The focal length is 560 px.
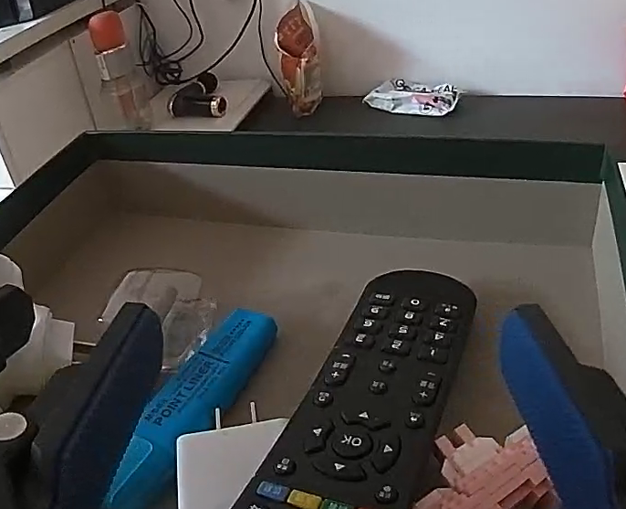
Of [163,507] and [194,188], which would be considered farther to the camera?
[194,188]

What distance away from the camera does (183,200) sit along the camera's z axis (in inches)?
11.88

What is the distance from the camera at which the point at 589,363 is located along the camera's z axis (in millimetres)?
195

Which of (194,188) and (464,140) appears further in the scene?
(194,188)

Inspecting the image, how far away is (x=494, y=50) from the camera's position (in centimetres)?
106.0

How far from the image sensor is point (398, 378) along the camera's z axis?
0.178m

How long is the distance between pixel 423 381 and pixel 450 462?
0.031 meters

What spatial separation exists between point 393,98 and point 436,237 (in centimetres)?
90.0

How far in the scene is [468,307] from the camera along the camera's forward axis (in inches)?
8.18

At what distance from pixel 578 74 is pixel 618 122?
0.161 meters

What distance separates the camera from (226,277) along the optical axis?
26.8 cm

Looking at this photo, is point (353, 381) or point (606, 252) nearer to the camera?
point (353, 381)

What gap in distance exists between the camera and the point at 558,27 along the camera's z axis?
991 millimetres

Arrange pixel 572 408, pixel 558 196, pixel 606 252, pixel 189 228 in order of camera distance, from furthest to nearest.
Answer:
pixel 189 228, pixel 558 196, pixel 606 252, pixel 572 408

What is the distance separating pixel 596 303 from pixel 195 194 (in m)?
0.206

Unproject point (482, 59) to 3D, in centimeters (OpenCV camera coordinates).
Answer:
(35.3, -39.6, 108.2)

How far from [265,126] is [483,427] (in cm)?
101.5

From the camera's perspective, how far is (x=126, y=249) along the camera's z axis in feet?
0.965

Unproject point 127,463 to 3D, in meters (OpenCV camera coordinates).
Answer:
(-0.062, 0.072, 0.174)

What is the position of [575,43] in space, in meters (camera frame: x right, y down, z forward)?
(0.538, -0.415, 1.001)

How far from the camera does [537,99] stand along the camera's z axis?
106.8 centimetres

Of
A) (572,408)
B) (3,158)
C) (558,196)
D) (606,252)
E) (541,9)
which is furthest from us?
(541,9)

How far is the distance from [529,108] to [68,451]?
1119mm
